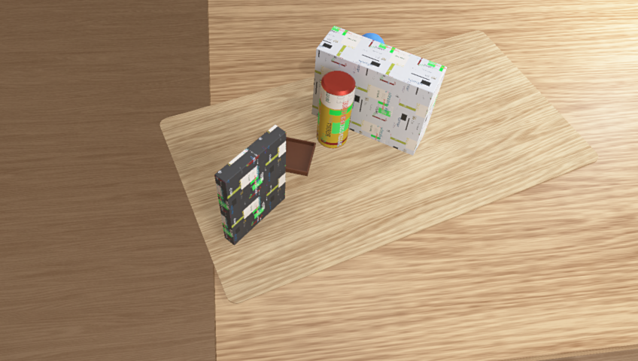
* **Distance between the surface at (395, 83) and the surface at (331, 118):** 11.3 centimeters
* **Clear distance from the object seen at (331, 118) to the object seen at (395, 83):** 0.5 centimeters
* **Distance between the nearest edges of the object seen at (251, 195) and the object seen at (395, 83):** 17.5 centimeters
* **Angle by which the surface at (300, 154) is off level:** 0°
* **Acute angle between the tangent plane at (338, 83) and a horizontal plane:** 0°
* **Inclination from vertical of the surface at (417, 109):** 0°
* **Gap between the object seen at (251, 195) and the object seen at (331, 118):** 12.0 centimeters
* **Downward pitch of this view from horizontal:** 54°
